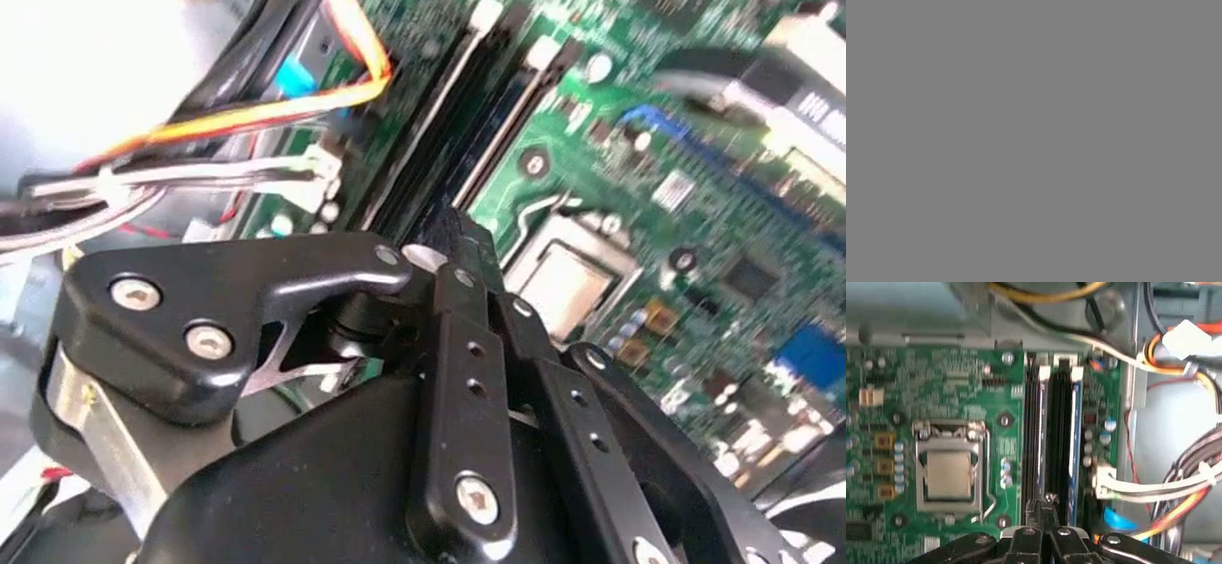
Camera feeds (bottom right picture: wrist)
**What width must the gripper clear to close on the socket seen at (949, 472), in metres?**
0.047

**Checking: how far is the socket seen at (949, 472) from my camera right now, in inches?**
7.8

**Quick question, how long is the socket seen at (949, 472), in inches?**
2.6

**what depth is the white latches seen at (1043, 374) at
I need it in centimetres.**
18.2

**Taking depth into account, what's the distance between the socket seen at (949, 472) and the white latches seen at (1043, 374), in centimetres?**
9.4

